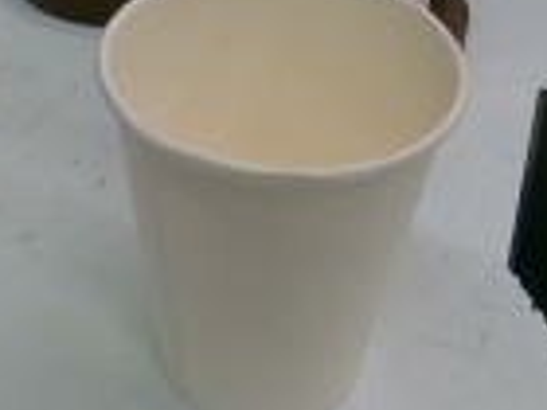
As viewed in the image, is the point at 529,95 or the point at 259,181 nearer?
the point at 259,181

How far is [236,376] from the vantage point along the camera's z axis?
195 millimetres

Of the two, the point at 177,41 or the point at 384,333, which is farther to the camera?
the point at 384,333

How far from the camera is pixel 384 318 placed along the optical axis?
23.8cm

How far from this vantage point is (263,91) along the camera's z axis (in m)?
0.210

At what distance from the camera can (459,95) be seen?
0.165 m

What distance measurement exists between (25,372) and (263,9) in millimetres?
110

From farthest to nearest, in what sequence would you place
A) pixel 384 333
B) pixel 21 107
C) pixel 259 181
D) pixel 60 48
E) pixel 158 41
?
pixel 60 48 → pixel 21 107 → pixel 384 333 → pixel 158 41 → pixel 259 181

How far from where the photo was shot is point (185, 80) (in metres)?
0.201

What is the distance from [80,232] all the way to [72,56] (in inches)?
4.15

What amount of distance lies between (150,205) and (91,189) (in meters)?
0.108

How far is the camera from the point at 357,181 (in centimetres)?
15.3

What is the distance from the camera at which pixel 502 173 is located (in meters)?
0.289

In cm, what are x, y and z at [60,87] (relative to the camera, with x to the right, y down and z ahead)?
(-8.2, -4.5, 31.7)

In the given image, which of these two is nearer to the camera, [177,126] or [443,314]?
[177,126]

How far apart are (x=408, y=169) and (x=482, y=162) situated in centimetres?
14.2

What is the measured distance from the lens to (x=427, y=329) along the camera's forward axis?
0.236m

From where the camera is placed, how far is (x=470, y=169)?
0.949 ft

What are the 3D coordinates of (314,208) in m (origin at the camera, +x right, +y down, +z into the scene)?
(0.007, 0.001, 0.156)

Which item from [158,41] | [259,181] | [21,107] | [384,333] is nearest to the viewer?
[259,181]

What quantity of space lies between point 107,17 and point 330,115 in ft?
0.567

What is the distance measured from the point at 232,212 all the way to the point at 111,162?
137mm

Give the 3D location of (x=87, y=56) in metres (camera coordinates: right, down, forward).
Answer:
(-0.075, -0.060, 0.335)
